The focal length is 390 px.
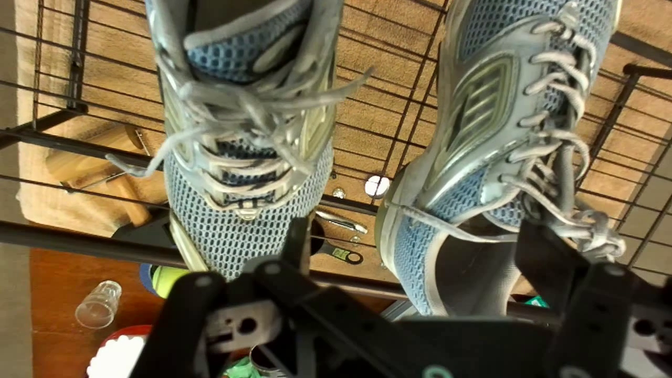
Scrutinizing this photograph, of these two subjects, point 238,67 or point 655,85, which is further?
point 655,85

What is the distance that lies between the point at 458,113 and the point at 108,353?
0.623 meters

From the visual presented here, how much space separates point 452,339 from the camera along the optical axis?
3.47 inches

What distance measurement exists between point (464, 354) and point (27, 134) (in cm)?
46.1

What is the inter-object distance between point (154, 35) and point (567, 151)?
20.1 centimetres

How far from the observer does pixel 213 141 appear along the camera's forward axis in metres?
0.168

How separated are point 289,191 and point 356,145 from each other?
0.381 metres

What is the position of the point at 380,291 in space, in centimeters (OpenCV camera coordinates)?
(3.5, 8.7, 33.2)

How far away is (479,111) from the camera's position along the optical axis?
213 mm

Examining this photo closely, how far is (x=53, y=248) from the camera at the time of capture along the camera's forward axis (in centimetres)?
26.3

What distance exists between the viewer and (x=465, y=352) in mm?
85

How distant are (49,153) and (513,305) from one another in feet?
1.987

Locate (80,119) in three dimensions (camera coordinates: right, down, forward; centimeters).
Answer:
(-33.9, -9.3, 50.4)

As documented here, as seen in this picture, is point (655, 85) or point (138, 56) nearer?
point (138, 56)

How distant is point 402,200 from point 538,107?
10.6 centimetres

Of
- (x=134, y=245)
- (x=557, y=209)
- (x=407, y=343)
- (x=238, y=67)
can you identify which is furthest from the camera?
(x=134, y=245)

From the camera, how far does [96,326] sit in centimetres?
57.3

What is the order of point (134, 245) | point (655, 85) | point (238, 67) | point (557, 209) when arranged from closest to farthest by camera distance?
point (238, 67) → point (557, 209) → point (134, 245) → point (655, 85)

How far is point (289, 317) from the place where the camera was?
9.9 centimetres

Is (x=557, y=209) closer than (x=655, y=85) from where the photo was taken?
Yes

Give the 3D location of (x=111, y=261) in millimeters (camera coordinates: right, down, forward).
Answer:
(-356, 111, 602)

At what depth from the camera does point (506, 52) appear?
20.9cm

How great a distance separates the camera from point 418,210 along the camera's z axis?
23.4 cm
